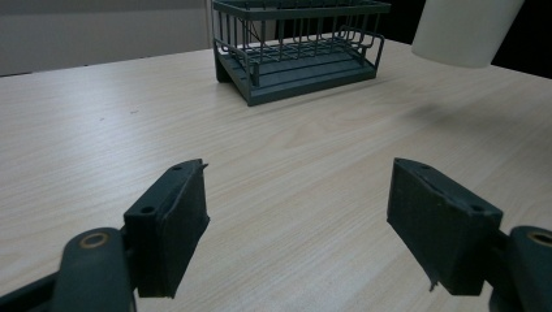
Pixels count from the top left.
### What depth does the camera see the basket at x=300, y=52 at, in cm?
42.4 centimetres.

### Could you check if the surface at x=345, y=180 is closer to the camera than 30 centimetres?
Yes.

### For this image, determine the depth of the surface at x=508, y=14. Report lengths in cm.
25.6 centimetres.

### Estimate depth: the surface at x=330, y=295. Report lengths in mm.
154 millimetres.

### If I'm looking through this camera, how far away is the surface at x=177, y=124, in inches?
11.8 inches.

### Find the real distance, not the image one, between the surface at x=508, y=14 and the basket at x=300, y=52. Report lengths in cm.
24.5 centimetres.

